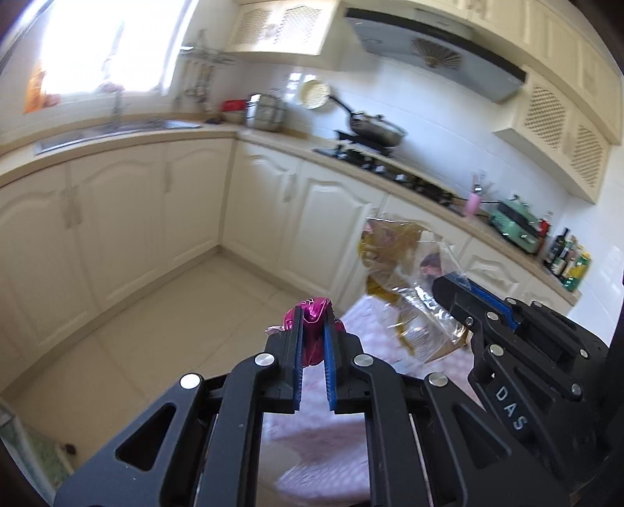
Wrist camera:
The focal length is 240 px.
Do you think the surface at (450, 138) or the bag seen at (394, 265) is closer to the camera? the bag seen at (394, 265)
Distance, the surface at (450, 138) to the bag seen at (394, 265), in cm? 146.3 cm
I'm checking: the floor seen at (155, 311) further than 60 cm from the camera? Yes or no? yes
How far is the surface at (296, 256) from where the picture was taken, in cm? 126.0 cm
How far would I have to move to get from the crumpled magenta wrapper seen at (312, 311) to the floor seen at (155, 311) in a straight line, in cm? 116.6 cm
How far would I have to move to get from the surface at (200, 229) to the surface at (426, 282) in a straight line, in cm? 128.6 cm
